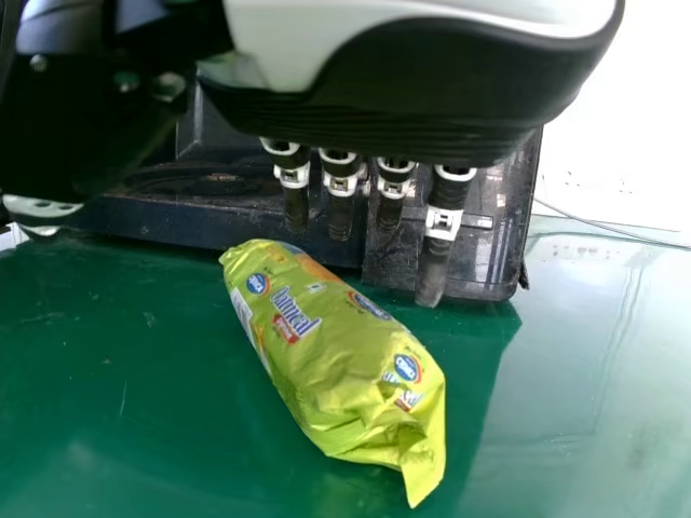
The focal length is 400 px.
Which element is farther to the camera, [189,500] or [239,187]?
[239,187]

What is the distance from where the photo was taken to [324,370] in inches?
4.50

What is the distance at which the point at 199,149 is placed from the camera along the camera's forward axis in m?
0.550

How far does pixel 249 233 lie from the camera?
0.927ft

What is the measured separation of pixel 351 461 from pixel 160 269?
21.5cm

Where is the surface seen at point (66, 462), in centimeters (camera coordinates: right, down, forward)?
(-10.6, 8.3, 10.2)

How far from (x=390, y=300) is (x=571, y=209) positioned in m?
0.463

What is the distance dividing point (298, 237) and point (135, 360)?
13.9cm

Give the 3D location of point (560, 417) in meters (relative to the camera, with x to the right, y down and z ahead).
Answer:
(0.089, 0.082, 0.150)

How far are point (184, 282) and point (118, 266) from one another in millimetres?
67

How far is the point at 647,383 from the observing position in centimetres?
16.9

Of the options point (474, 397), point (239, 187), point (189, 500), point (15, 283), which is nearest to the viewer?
point (189, 500)

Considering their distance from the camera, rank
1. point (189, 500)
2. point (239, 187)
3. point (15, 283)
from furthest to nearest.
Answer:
1. point (239, 187)
2. point (15, 283)
3. point (189, 500)

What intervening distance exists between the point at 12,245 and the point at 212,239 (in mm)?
217

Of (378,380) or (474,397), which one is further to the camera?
(474,397)

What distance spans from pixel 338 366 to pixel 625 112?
2.100 feet

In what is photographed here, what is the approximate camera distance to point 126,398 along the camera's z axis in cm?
14.3

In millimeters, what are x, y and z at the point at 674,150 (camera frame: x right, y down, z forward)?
(527, -140, 522)

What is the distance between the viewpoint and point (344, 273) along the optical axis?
27.9cm

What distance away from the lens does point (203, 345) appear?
0.625 feet

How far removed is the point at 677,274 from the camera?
1.121 ft

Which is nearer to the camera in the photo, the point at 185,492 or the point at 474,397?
the point at 185,492

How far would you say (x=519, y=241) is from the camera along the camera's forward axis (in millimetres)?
221
